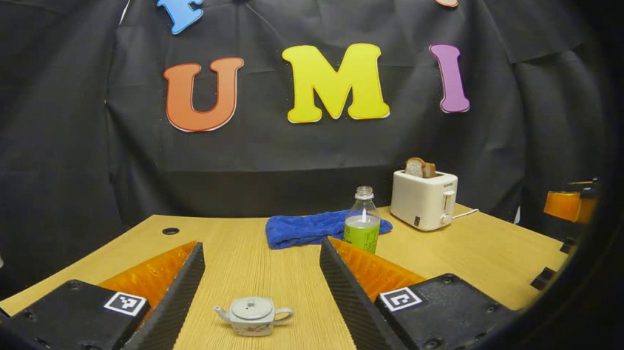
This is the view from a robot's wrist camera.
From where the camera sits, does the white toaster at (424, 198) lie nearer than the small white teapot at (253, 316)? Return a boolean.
False
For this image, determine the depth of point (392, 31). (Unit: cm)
70.6 cm.
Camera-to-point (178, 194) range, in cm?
72.8 cm.
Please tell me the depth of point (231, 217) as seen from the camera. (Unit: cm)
76.2 cm.
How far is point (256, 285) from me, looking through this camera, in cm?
39.6 cm.
